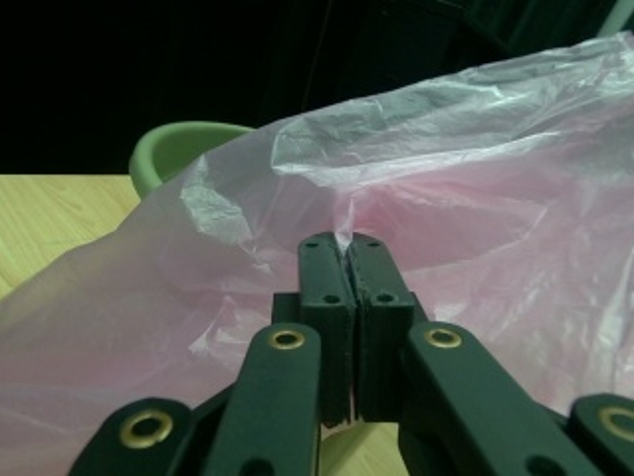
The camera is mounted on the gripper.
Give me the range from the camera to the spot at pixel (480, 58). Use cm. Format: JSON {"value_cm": 170.7}
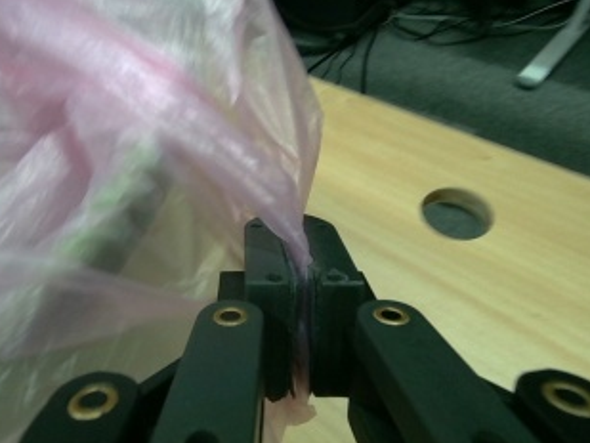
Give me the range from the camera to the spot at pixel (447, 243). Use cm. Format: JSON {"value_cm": 30.3}
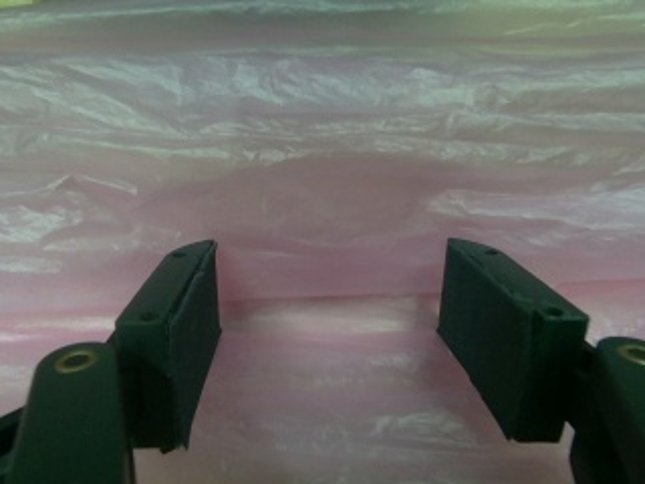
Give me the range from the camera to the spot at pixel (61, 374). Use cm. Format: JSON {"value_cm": 6.0}
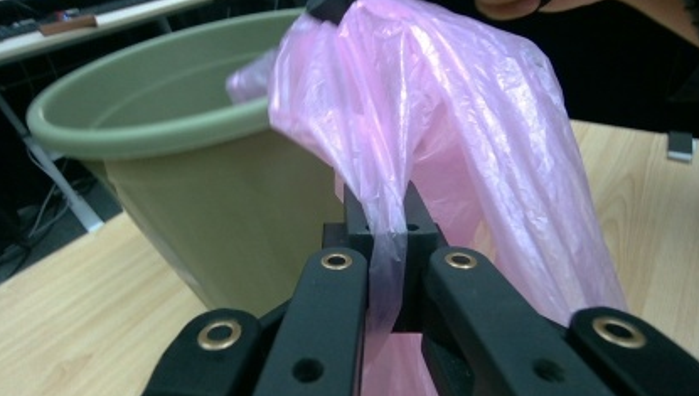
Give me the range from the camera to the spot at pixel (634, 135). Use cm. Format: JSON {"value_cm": 43.2}
